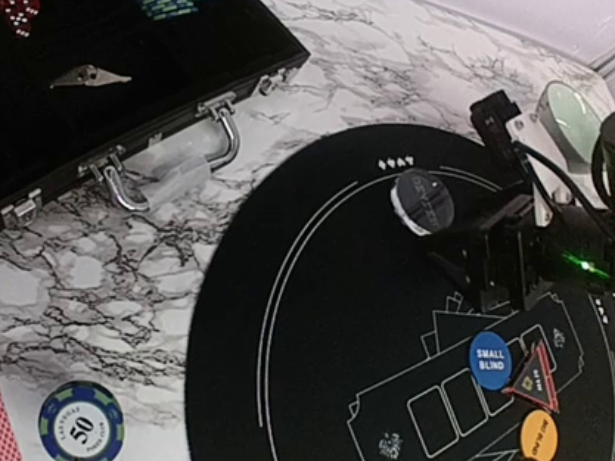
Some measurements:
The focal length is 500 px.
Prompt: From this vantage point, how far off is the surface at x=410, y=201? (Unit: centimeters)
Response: 40.5 centimeters.

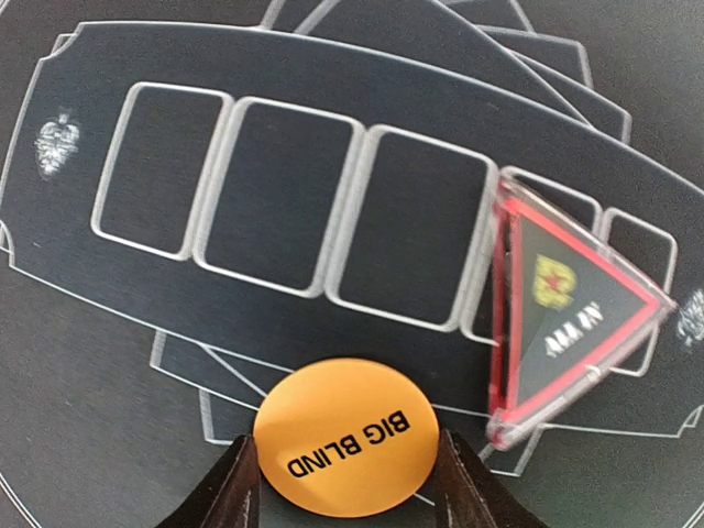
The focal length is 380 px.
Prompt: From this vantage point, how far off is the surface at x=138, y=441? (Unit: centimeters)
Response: 9.7 centimeters.

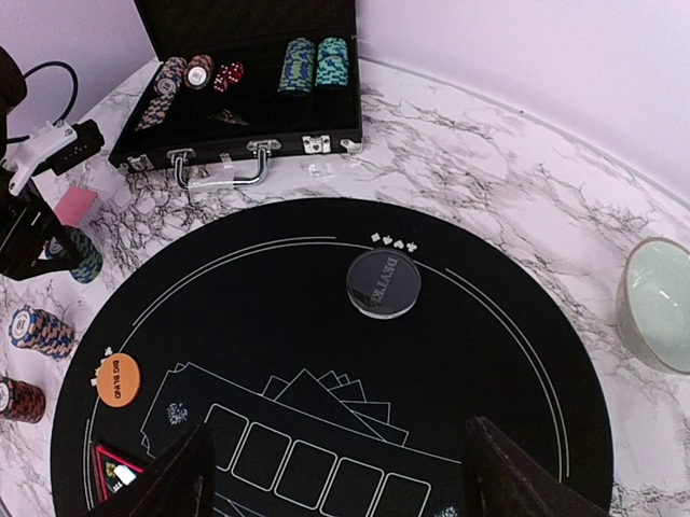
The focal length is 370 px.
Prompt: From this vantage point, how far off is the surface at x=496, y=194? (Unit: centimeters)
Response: 34.4 centimeters.

